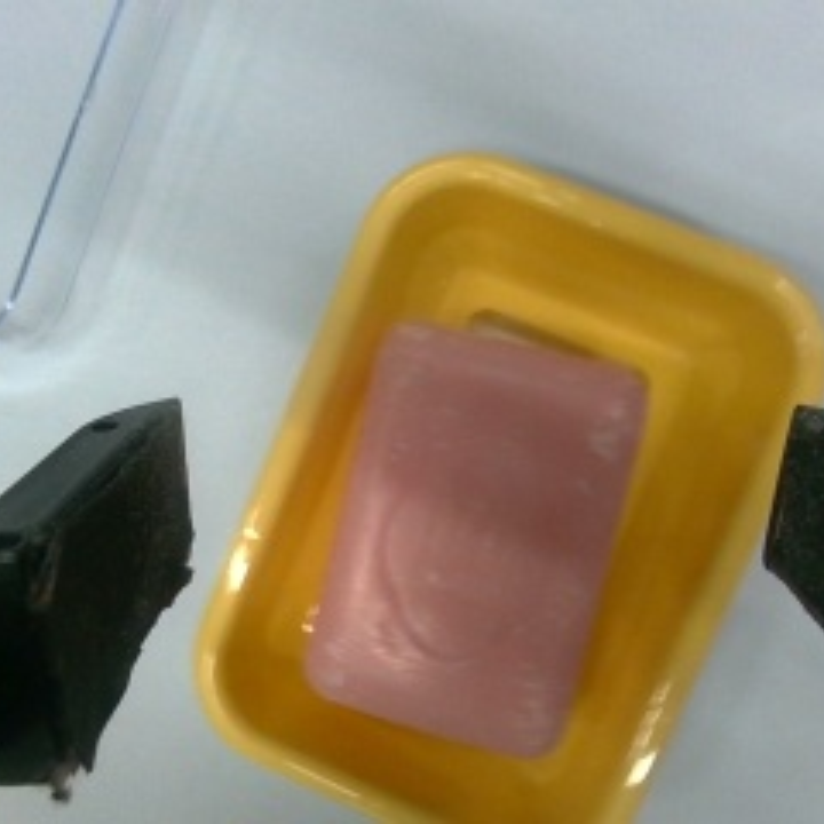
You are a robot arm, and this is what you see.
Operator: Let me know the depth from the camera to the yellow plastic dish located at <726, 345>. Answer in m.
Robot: 0.153 m
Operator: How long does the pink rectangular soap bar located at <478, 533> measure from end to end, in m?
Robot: 0.077 m
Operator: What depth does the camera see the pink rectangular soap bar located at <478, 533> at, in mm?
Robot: 138 mm
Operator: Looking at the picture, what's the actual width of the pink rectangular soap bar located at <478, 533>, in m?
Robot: 0.051 m
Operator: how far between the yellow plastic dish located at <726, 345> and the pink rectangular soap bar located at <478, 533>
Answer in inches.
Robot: 2.6 in
